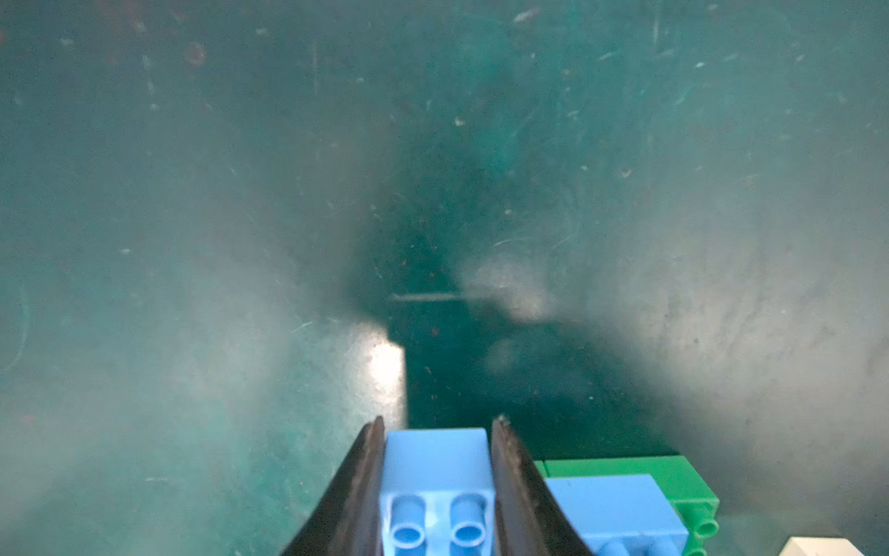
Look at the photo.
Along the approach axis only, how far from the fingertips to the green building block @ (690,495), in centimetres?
Close to 0.9 centimetres.

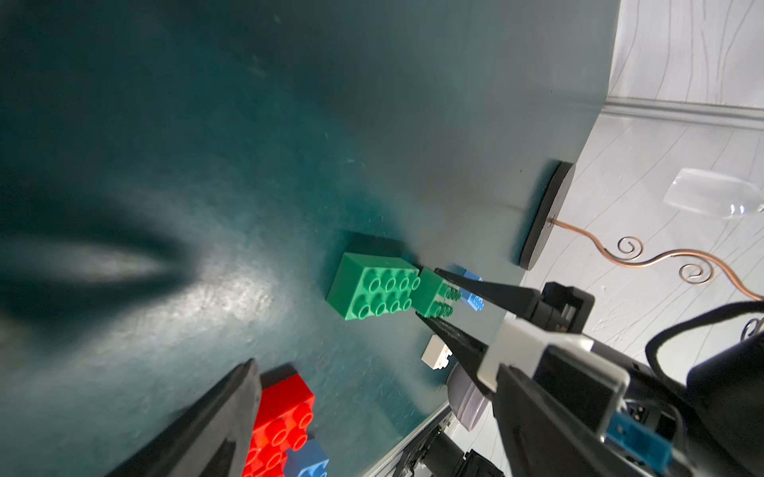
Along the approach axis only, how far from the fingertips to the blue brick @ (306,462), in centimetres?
Close to 3.5 centimetres.

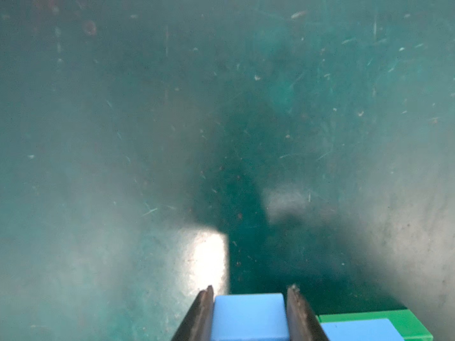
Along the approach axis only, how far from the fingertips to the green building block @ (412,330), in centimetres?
Close to 1.5 centimetres.

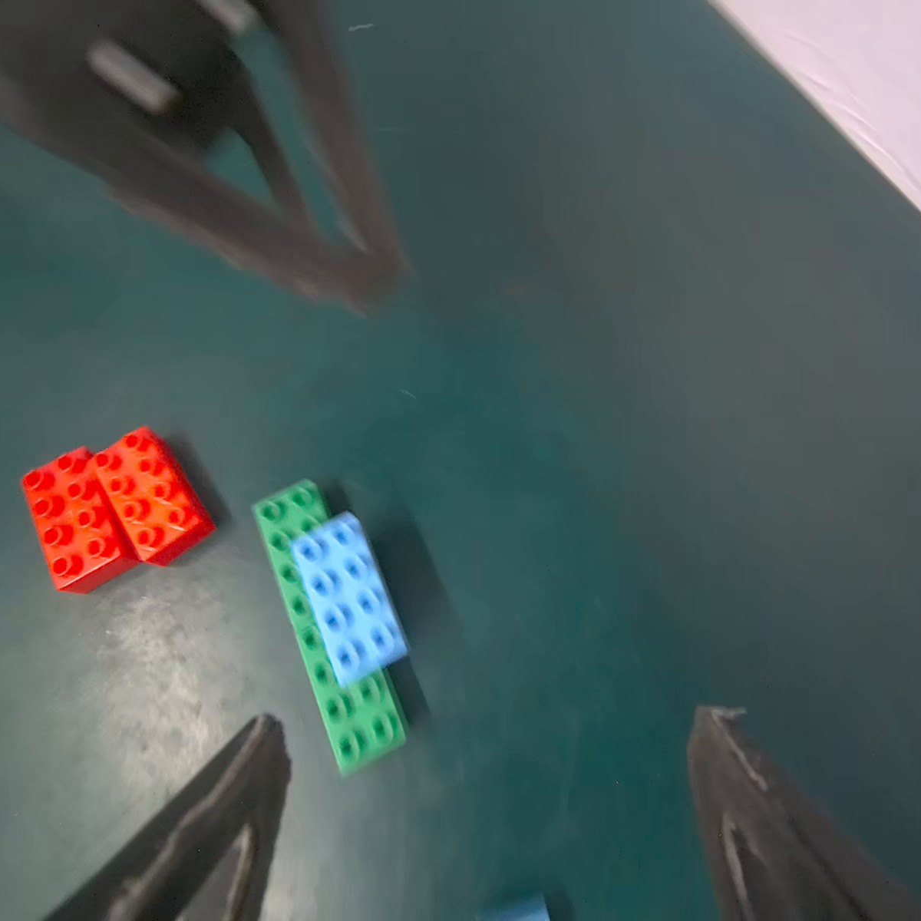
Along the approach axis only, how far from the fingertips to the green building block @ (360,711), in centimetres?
Close to 11.0 centimetres.

